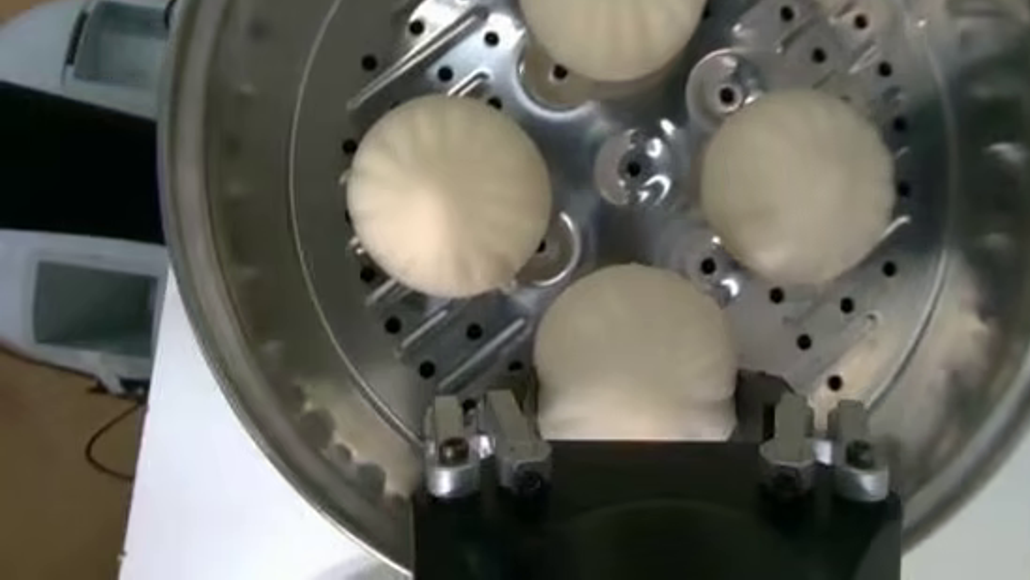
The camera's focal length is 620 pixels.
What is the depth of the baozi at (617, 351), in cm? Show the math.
True span ≈ 7.3 cm
Endpoints: (535, 351), (734, 351)
Span in the image = 734 − 535 = 199 px
Depth = focal length × true span / span in the image = 620 × 7.3 / 199 = 22.7 cm
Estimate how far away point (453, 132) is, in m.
0.216
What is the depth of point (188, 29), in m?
0.186
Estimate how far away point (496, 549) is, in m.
0.128
